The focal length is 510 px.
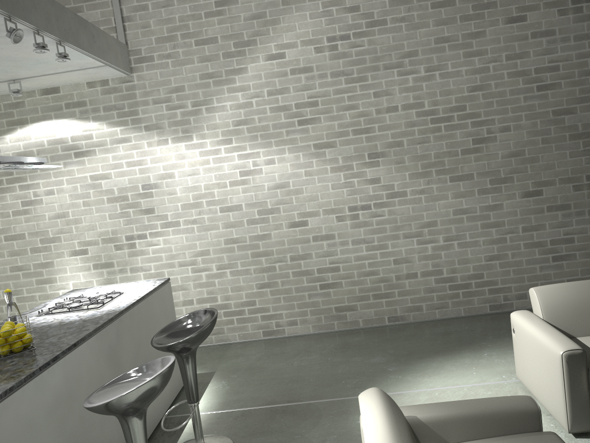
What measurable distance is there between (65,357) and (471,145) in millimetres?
4224

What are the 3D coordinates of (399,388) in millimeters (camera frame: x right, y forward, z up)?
(804, 3929, -1283)

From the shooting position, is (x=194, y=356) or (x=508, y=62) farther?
(x=508, y=62)

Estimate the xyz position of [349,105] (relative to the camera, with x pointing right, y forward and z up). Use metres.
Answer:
(0.56, 5.27, 1.20)

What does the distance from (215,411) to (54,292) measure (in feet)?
9.05

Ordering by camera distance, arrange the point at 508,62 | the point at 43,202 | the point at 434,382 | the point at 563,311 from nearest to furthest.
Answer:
the point at 563,311
the point at 434,382
the point at 508,62
the point at 43,202

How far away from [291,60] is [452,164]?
1.97 metres

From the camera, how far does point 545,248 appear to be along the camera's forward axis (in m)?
5.30

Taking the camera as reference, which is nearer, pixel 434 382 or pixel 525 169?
pixel 434 382

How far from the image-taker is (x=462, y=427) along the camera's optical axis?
7.80 ft

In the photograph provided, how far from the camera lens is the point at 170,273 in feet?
18.3

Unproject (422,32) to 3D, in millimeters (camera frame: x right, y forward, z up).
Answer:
(1283, 5160, 1906)

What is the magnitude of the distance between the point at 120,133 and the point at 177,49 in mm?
1064

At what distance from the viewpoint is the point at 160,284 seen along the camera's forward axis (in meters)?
4.28

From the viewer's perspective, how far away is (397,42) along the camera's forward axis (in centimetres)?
518

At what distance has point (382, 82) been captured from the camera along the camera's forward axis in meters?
5.23

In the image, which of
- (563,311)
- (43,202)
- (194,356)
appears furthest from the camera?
(43,202)

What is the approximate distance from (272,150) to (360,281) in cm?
167

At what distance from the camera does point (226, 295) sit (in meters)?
5.55

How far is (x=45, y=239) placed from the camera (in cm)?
561

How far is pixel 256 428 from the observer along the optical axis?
360 cm

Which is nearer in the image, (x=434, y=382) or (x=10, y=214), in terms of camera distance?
(x=434, y=382)

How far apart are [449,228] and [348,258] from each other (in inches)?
43.1
